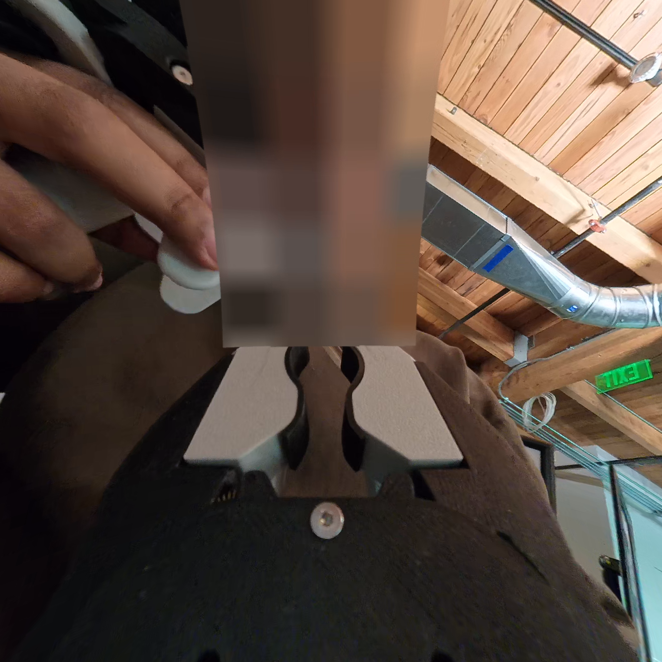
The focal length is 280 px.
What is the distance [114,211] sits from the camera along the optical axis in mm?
111

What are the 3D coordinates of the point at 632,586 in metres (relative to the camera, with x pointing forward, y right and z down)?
(0.475, 0.516, 0.437)

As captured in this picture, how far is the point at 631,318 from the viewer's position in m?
1.707

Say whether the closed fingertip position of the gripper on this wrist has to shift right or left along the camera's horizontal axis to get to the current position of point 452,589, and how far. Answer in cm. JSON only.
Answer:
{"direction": "right", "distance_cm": 1.9}

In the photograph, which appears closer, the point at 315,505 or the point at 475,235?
the point at 315,505

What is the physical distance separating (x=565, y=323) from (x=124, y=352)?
3431 millimetres

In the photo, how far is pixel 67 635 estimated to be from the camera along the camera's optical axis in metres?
0.039

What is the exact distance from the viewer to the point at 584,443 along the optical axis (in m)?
3.750

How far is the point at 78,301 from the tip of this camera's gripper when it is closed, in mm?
195

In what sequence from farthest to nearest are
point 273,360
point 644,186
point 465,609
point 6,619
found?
1. point 644,186
2. point 6,619
3. point 273,360
4. point 465,609

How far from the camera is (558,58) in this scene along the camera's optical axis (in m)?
1.664

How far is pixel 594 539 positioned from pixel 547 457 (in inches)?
158.12

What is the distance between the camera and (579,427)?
357.3 cm

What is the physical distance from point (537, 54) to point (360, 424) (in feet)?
8.726

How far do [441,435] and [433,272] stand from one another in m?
3.164

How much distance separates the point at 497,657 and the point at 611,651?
0.018 m

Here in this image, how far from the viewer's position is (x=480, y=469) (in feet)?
0.205

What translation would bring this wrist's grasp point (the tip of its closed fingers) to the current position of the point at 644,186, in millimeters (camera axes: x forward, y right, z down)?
(1731, 2124, -969)

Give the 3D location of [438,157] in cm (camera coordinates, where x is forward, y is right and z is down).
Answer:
(226.0, 87.7, -141.0)

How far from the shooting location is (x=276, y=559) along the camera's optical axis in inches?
1.79

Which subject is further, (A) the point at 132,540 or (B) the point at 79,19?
(B) the point at 79,19

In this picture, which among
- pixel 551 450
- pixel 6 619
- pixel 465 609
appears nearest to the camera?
pixel 465 609

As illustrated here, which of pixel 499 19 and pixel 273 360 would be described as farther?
pixel 499 19

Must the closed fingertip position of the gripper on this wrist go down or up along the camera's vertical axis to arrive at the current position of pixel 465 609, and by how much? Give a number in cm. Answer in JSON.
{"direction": "down", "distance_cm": 5.5}

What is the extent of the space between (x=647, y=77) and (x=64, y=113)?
2.562m

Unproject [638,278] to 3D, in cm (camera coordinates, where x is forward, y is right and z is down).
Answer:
(224.2, 248.1, -42.4)

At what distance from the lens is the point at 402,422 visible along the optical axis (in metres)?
0.073
